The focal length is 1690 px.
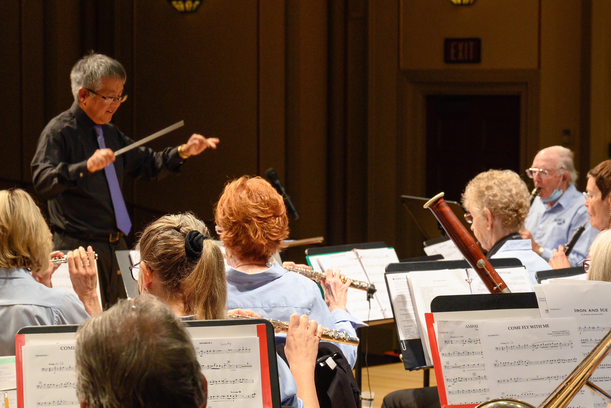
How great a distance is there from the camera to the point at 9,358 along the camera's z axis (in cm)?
434

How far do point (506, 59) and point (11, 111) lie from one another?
4.56 m

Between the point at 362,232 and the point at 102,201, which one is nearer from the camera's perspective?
the point at 102,201

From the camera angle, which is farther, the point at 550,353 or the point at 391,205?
the point at 391,205

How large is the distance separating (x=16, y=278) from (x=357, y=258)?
265 centimetres

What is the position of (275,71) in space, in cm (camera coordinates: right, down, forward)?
(-23, -103, 1318)

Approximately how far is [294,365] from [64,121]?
3.87 meters

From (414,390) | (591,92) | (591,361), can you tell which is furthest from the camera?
(591,92)

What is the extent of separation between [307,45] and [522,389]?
29.1 ft

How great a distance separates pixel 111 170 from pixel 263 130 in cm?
507

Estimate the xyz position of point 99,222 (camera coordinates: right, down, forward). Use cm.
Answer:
(-100, 9, 820)

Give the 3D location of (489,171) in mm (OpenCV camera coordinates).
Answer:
(803, -142, 7361)

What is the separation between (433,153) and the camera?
13633 millimetres

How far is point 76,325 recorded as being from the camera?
154 inches

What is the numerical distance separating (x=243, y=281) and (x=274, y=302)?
137 mm

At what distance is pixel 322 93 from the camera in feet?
43.9

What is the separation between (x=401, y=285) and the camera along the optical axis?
5.94m

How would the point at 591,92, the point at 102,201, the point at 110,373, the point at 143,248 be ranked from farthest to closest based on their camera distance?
1. the point at 591,92
2. the point at 102,201
3. the point at 143,248
4. the point at 110,373

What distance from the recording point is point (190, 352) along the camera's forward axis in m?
2.64

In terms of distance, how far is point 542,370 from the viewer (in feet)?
14.6

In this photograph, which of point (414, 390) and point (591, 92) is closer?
point (414, 390)

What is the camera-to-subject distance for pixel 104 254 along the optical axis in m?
8.20

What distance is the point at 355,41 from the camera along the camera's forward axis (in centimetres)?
1324
